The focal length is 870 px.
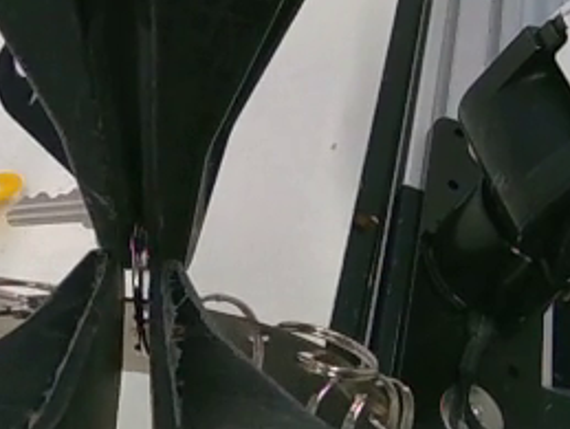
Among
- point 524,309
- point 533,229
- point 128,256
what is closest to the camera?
point 128,256

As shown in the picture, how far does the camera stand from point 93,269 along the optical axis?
13.2 cm

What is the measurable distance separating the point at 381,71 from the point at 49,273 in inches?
9.76

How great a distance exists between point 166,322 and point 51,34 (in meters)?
0.041

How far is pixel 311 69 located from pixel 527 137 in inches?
7.57

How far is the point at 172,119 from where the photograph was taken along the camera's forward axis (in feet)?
0.398

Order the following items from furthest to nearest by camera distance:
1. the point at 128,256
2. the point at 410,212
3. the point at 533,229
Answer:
1. the point at 410,212
2. the point at 533,229
3. the point at 128,256

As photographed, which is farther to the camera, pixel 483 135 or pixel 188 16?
pixel 483 135

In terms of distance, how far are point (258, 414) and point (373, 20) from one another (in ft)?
1.642

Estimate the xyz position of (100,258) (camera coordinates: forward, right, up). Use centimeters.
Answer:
(13.9, -3.0, -0.7)

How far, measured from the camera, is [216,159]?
0.443ft

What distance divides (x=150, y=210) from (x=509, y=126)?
0.244 metres

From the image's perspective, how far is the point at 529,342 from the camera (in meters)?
0.445

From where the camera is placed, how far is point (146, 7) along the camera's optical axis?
0.119m

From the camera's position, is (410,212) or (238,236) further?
(410,212)

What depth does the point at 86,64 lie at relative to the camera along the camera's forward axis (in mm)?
116

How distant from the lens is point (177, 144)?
0.414ft

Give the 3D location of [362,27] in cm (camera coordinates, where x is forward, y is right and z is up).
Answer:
(55.2, 4.8, 11.8)

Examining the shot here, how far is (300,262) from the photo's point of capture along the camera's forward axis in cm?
43.8

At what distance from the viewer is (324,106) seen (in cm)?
50.3

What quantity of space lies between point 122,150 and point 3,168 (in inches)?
11.87

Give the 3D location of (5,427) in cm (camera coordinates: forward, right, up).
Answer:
(7.4, -2.5, -1.9)

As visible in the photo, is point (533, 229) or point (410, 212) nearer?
point (533, 229)
